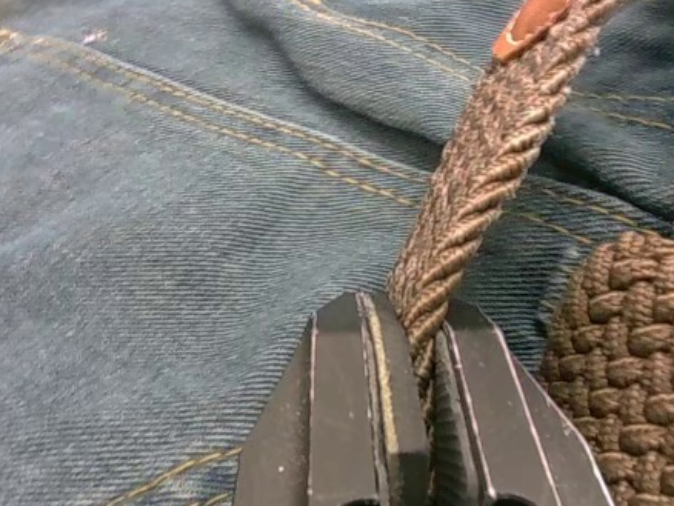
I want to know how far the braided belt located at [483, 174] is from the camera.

8 cm.

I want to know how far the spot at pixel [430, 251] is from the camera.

8 cm.

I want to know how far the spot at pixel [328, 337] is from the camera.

7 cm.

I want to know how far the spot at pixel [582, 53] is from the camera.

8 cm.

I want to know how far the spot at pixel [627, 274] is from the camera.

8 cm.

